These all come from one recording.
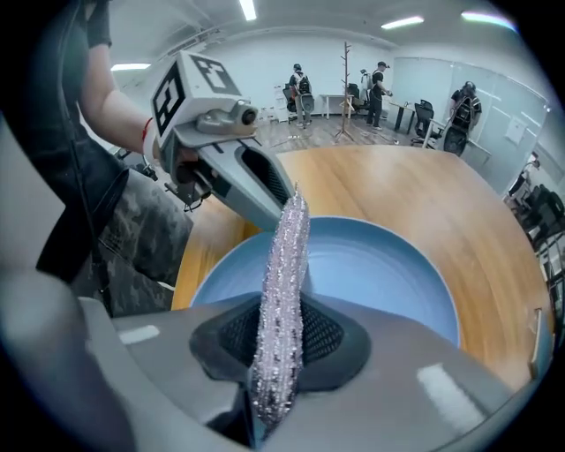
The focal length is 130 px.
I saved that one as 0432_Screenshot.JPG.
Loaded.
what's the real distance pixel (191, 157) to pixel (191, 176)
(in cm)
approximately 1.9 cm

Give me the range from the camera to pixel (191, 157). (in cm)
approximately 10.7 cm

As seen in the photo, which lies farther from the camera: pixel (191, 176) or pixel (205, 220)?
pixel (205, 220)

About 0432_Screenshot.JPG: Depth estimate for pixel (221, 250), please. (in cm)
approximately 17.1 cm

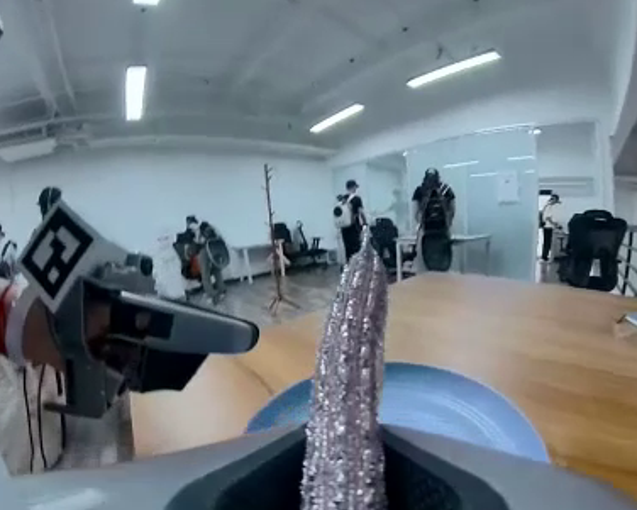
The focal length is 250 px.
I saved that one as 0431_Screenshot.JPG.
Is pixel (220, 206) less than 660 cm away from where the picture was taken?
yes

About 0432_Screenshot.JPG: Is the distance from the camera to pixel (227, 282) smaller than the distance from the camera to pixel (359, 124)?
yes

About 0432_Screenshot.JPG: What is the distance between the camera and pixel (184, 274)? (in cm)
approximately 15.5 cm

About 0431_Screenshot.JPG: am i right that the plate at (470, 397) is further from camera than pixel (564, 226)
no

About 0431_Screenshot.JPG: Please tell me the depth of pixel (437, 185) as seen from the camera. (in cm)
approximately 236.7 cm

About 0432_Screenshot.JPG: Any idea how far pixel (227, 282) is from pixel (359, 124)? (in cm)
approximately 411.6 cm

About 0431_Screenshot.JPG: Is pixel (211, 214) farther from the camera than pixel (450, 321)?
yes

